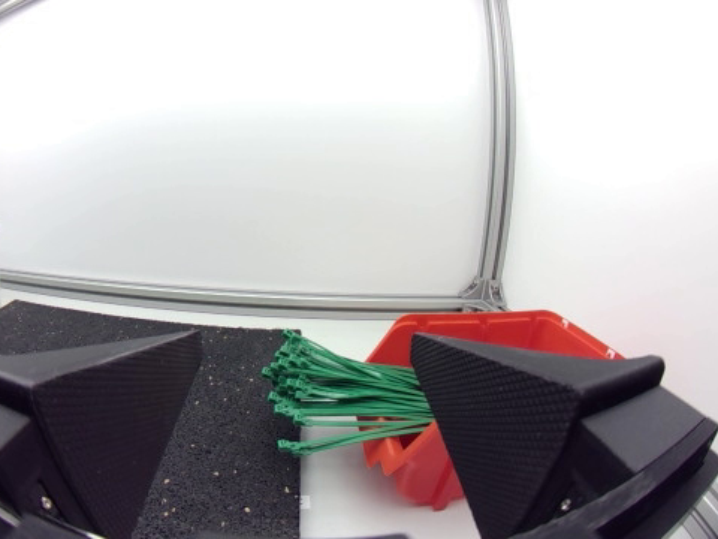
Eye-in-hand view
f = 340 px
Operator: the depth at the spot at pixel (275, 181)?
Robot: 23.0 inches
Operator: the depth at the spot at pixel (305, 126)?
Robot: 22.4 inches
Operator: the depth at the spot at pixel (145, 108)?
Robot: 19.8 inches
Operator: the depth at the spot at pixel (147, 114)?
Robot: 20.0 inches
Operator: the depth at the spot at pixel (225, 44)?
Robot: 19.7 inches
